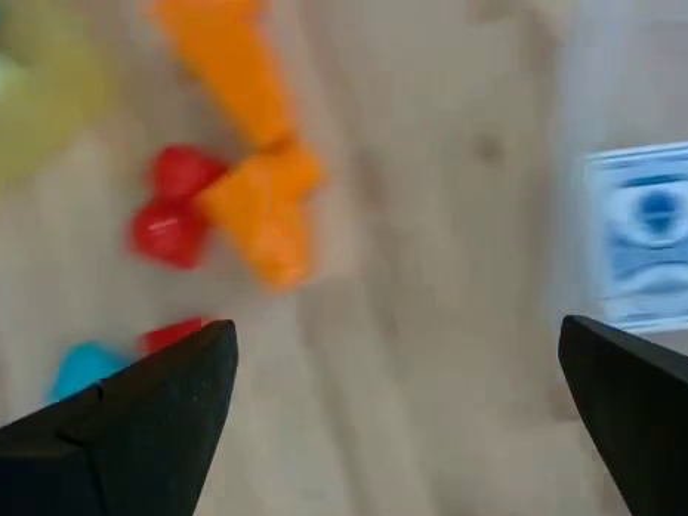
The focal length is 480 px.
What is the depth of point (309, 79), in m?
0.270
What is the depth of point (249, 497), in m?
0.275
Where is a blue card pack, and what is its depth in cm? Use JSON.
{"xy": [665, 272], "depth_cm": 23.7}
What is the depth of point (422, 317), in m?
0.268
